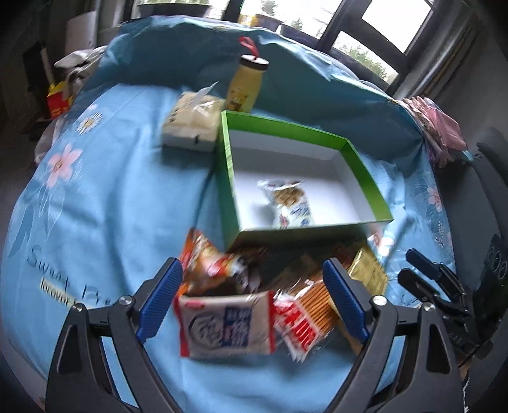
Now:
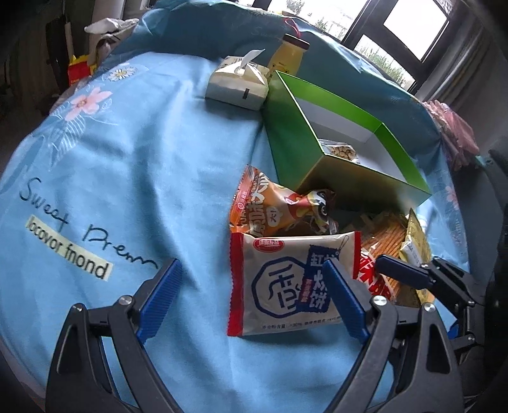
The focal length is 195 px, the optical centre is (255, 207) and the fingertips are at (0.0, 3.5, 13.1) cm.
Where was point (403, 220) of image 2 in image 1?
[352, 255]
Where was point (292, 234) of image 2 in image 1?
[217, 293]
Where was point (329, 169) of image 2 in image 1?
[251, 236]
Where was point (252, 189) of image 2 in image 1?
[191, 253]
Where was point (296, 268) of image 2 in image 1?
[217, 320]
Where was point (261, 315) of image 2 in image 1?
[197, 347]
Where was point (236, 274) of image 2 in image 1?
[180, 319]
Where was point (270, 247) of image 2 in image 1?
[195, 307]
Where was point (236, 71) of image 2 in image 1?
[186, 117]
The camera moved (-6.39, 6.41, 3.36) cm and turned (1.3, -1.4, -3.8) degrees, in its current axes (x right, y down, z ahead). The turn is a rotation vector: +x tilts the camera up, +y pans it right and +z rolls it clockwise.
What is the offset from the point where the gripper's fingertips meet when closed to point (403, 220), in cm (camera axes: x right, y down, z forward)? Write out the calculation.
Same point in image 1: (352, 255)
Lens distortion: too large to triangulate
Depth ~ 22.2 cm
Right of the camera ~ 21.4 cm
Down from the camera ~ 1.9 cm
Offset = (right, down, depth) - fingertips = (21.4, 1.9, 22.2) - (0.0, 3.5, 13.1) = (21.4, -1.6, 9.1) cm
Would closing now pinch that exact spot? no
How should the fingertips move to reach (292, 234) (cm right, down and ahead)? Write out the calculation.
Same point in image 1: (217, 293)
Lens distortion: too large to triangulate
Depth ~ 13.8 cm
Right of the camera = (x - centre x) * depth / focal length = (292 - 255) * 13.8 / 195 = 2.6 cm
Down from the camera = (y - centre y) * depth / focal length = (234 - 207) * 13.8 / 195 = 1.9 cm
Offset = (right, down, depth) - fingertips = (2.6, 1.9, 13.8) - (0.0, 3.5, 13.1) = (2.6, -1.6, 0.7) cm
Would closing now pinch that exact spot? maybe
